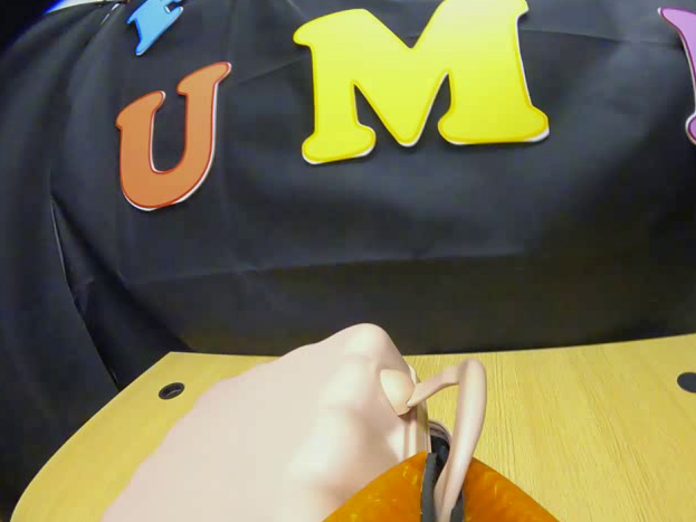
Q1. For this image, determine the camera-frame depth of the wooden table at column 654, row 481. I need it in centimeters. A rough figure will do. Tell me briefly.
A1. Depth: 17 centimetres.

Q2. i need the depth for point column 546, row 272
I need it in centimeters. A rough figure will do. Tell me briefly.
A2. 42 centimetres.

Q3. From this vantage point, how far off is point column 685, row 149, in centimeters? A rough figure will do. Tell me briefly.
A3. 30 centimetres or so.

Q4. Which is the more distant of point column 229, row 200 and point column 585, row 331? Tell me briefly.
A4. The more distant is point column 229, row 200.

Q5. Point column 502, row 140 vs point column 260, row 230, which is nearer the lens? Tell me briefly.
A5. Closer: point column 502, row 140

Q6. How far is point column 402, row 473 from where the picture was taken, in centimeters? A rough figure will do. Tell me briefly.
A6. Point column 402, row 473 sits about 11 centimetres away.

